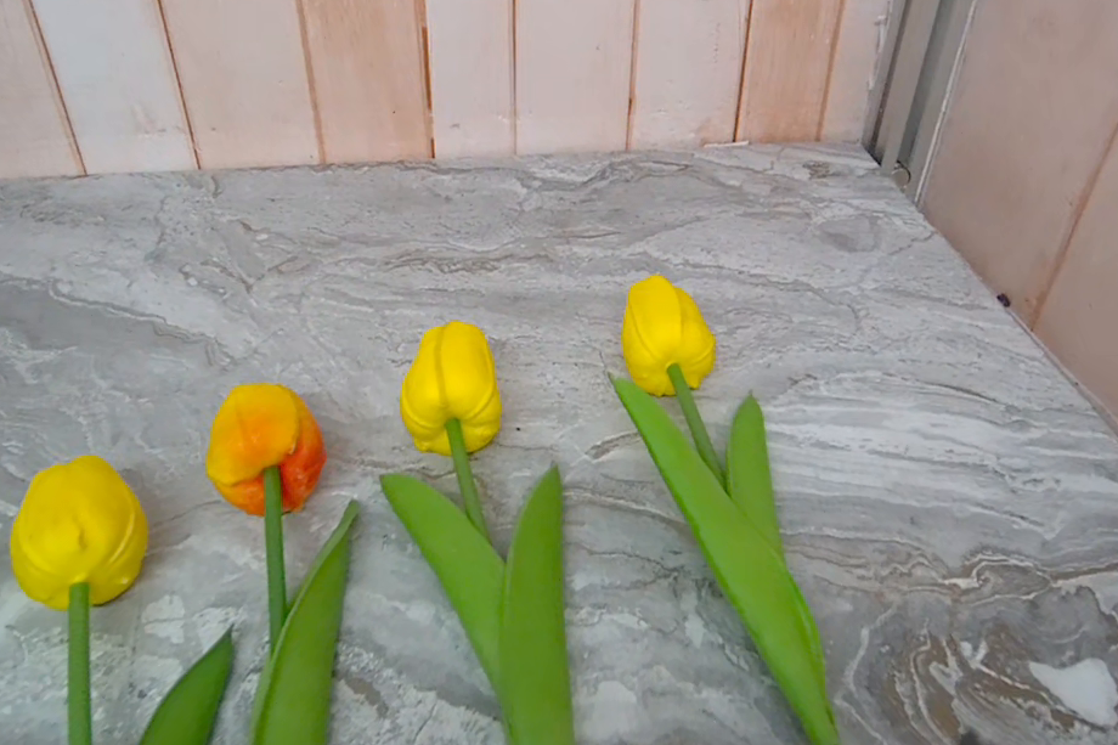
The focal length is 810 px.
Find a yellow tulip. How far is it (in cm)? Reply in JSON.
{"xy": [453, 377], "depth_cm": 26.9}
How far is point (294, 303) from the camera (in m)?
0.356
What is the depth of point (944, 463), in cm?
28.2
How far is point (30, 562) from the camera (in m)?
0.222
